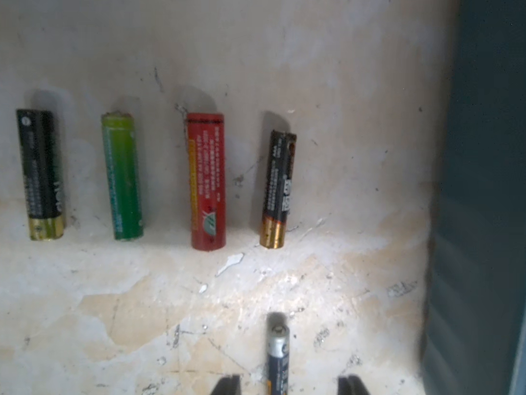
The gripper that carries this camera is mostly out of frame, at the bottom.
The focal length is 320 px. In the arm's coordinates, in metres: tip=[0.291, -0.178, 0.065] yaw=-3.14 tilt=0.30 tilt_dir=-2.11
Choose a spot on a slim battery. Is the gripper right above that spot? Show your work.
Slim battery: at (278, 369)
Spot straight below the gripper: (280, 302)
Offset right in the image ≈ -0.002 m
Offset up in the image ≈ -0.025 m
Image right, in the arm's axes = (cos(yaw), sin(yaw)) = (cos(-3.14), sin(-3.14)) = (-1.000, -0.002)
Image up, in the arm's axes = (-sin(yaw), cos(yaw)) = (0.002, -1.000)
Move = offset right × image right + offset up × image up = -0.002 × (-1.000, -0.002) + (-0.025) × (0.002, -1.000) = (0.002, 0.025) m
New position = tip + move = (0.291, -0.178) + (0.002, 0.025) = (0.293, -0.153) m
Length of the move = √(0.002² + 0.025²) = 0.025 m
Lined up (within 0.02 m)? 0.025 ≥ 0.02, so no
